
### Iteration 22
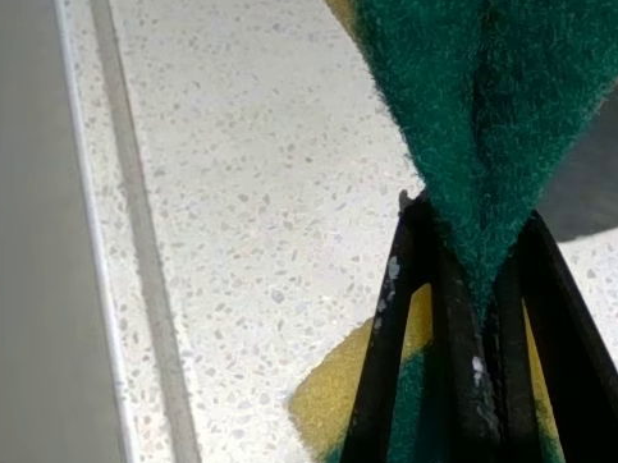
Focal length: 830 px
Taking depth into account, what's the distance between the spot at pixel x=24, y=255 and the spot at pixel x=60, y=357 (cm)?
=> 3.5cm or so.
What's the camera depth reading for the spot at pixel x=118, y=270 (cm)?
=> Maybe 35.0cm.
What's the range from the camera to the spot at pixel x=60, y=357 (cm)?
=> Approximately 27.8cm.

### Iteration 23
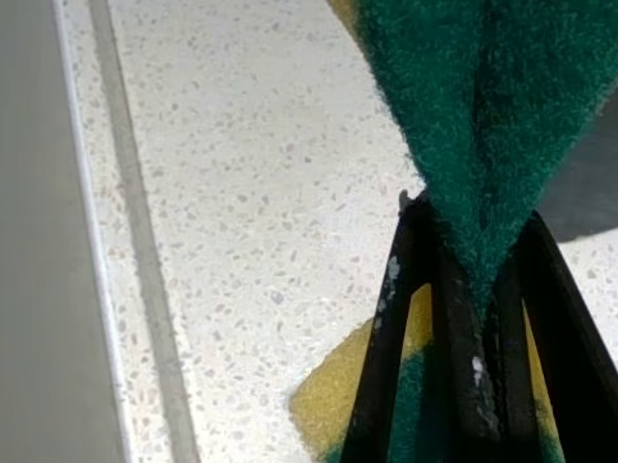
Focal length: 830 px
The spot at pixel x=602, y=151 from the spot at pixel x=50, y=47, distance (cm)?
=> ~42.3cm
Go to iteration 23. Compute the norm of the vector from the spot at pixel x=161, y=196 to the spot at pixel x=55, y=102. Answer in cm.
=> It comes to 6.0cm.
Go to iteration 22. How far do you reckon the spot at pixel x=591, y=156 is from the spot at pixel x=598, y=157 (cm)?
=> I'd say 0.5cm.

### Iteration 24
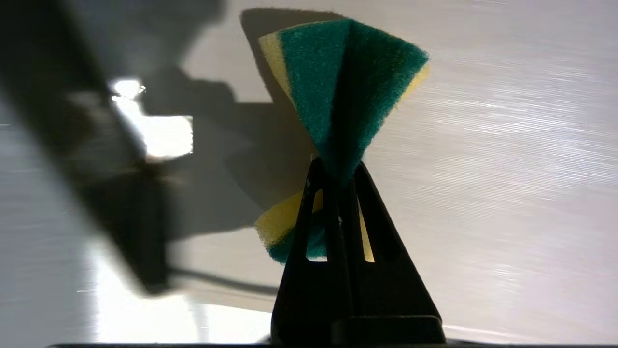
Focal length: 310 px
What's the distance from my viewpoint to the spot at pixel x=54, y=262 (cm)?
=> The camera is 19.6cm from the spot at pixel x=54, y=262.
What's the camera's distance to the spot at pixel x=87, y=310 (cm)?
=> It's 21.6cm away.
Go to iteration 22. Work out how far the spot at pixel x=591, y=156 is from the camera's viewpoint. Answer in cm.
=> 62.6cm, roughly.
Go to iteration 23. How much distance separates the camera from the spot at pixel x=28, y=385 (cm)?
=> Maybe 24.7cm.

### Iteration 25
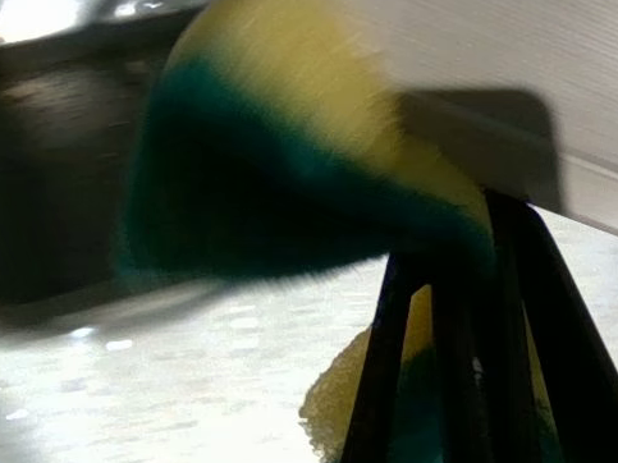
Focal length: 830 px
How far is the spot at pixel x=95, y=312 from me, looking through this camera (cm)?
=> It's 22.4cm away.
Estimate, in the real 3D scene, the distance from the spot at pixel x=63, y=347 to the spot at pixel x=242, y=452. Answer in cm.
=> Approximately 6.9cm.
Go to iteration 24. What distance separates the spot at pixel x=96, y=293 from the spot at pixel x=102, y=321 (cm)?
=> About 2.5cm.
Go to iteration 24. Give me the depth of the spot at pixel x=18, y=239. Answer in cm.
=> I'd say 18.3cm.
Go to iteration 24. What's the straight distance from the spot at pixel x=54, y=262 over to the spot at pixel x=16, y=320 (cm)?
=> That's roughly 4.6cm.
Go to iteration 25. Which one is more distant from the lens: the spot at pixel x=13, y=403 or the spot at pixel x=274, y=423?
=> The spot at pixel x=274, y=423.
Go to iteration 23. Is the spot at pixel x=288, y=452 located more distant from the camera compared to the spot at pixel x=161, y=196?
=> no
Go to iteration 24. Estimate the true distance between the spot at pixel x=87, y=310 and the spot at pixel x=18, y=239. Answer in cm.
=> Looks like 6.7cm.
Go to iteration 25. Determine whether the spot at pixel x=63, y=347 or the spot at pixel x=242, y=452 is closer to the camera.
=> Looks like the spot at pixel x=63, y=347.
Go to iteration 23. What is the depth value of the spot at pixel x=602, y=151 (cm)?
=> Roughly 63.7cm from the viewpoint.
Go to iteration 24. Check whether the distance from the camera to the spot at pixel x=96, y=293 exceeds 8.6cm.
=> yes
